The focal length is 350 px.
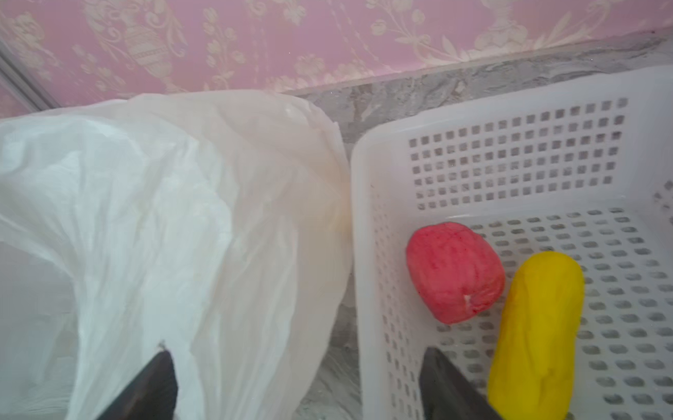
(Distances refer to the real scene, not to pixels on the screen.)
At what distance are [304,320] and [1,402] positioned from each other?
0.278 meters

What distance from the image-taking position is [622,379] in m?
0.277

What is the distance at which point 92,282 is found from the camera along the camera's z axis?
0.194m

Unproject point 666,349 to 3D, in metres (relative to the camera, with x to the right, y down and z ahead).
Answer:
(0.224, 0.088, 0.281)

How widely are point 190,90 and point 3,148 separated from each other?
19.00 inches

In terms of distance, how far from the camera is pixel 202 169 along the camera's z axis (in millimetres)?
201

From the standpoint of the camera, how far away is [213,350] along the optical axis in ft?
0.627

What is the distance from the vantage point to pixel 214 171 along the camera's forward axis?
20.3 cm

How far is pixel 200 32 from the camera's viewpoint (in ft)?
1.698

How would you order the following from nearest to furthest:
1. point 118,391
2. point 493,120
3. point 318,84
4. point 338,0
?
point 118,391, point 493,120, point 338,0, point 318,84

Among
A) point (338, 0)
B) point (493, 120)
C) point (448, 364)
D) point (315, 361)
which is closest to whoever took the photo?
point (448, 364)

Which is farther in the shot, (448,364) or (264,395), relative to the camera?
(264,395)

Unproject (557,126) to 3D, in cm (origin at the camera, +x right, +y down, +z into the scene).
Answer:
(18.1, -6.7, 30.6)

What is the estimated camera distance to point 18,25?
539 mm

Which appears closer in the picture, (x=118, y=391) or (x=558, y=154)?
(x=118, y=391)

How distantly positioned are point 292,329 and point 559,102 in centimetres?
26.4

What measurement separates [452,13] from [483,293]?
36.8 cm

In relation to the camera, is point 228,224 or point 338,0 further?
point 338,0

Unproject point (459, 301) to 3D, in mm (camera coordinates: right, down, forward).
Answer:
(84, 59, 266)

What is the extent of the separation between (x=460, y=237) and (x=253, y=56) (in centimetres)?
43.4

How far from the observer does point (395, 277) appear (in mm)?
292

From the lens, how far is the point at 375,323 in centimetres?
22.2

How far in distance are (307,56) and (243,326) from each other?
442 millimetres
